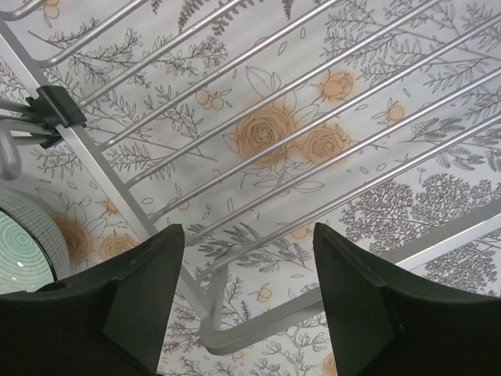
[INFO] the rack at [477, 223] z-depth (centimeters): 13.4
[INFO] the rack at [477, 223] left-right relation to gripper: right
